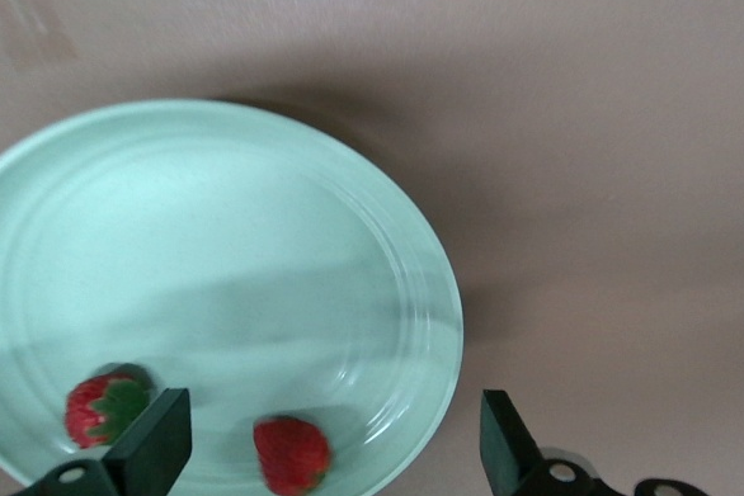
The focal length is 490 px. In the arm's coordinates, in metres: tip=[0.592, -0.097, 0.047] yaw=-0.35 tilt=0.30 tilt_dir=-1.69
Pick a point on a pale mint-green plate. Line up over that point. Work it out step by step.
Pale mint-green plate: at (207, 244)
Spot straight below the gripper: (335, 319)
Gap right in the image ≈ -0.049 m
Gap up in the image ≈ 0.038 m
Image right, in the arm's axes = (cos(yaw), sin(yaw)) = (cos(-0.35), sin(-0.35)) = (0.939, -0.343)
Image up, in the arm's axes = (-sin(yaw), cos(yaw)) = (0.343, 0.939)
Move = gap right × image right + gap up × image up = -0.049 × (0.939, -0.343) + 0.038 × (0.343, 0.939) = (-0.033, 0.052) m
Target = tip + move = (0.592, -0.097) + (-0.033, 0.052) = (0.559, -0.045) m
Length of the move = √((-0.033)² + 0.052²) = 0.062 m
Lined up before the move (within 0.02 m)? 0.062 ≥ 0.02, so no
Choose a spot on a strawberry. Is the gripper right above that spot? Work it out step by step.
Strawberry: at (292, 447)
Spot straight below the gripper: (335, 319)
Gap right in the image ≈ -0.022 m
Gap up in the image ≈ -0.054 m
Image right, in the arm's axes = (cos(yaw), sin(yaw)) = (cos(-0.35), sin(-0.35)) = (0.939, -0.343)
Image up, in the arm's axes = (-sin(yaw), cos(yaw)) = (0.343, 0.939)
Move = gap right × image right + gap up × image up = -0.022 × (0.939, -0.343) + (-0.054) × (0.343, 0.939) = (-0.039, -0.043) m
Target = tip + move = (0.592, -0.097) + (-0.039, -0.043) = (0.553, -0.140) m
Length of the move = √((-0.039)² + (-0.043)²) = 0.058 m
Lined up (within 0.02 m)? 0.058 ≥ 0.02, so no
